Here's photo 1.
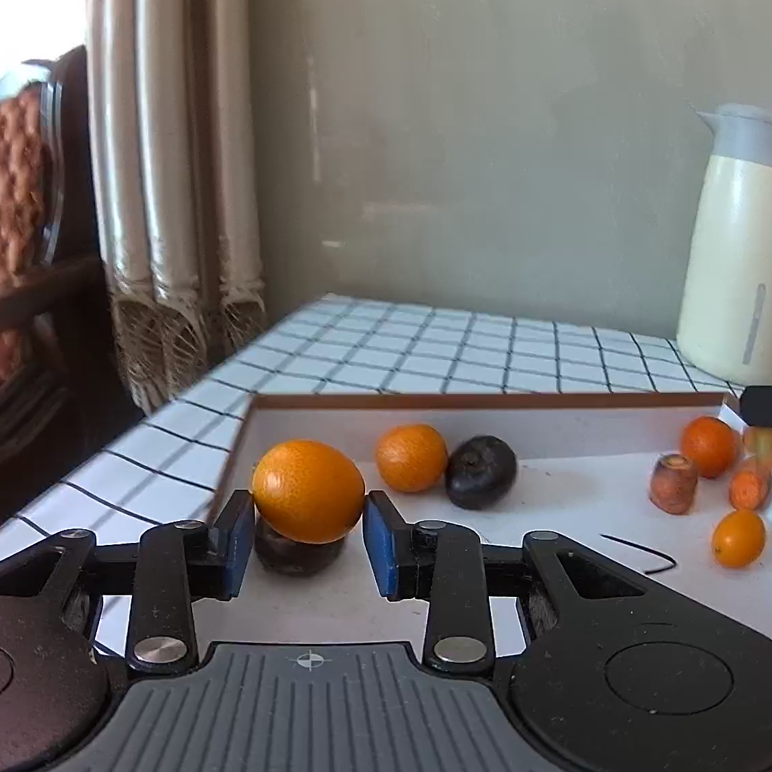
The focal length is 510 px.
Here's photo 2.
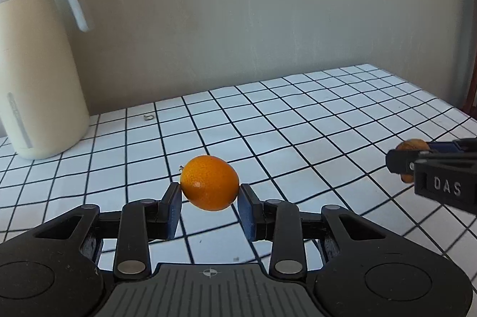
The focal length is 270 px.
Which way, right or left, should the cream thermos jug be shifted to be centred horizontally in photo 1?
left
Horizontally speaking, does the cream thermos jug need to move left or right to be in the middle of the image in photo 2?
right
